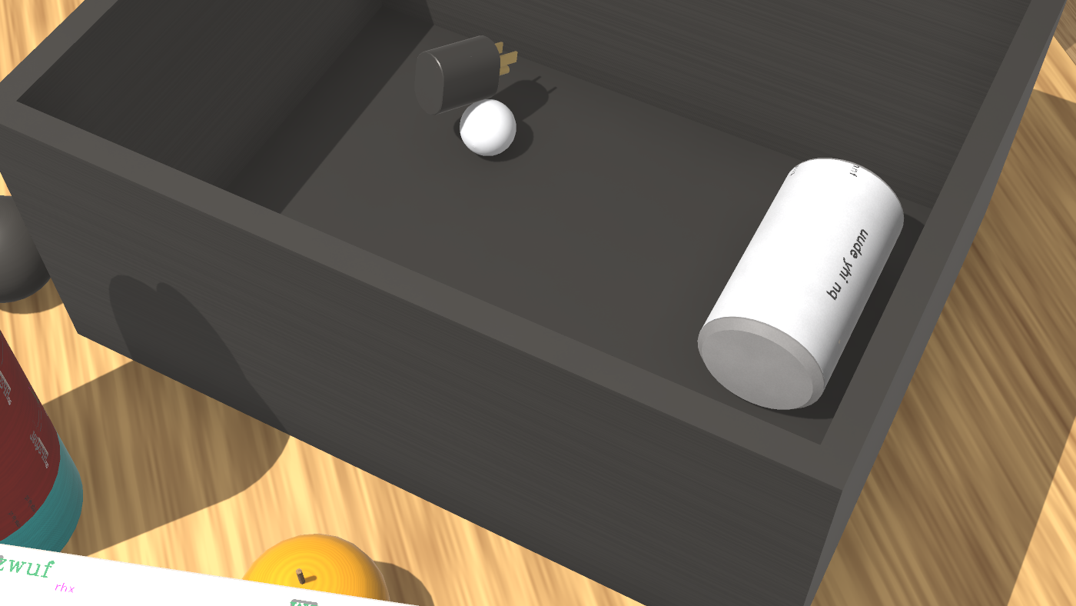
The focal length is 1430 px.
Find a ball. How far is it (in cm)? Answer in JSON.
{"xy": [487, 127], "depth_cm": 79.7}
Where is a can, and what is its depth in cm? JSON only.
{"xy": [802, 284], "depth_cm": 68.4}
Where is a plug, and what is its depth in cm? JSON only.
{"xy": [459, 74], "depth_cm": 77.8}
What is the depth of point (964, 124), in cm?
73.8
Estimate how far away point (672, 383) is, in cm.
53.3
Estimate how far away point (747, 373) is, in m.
0.700
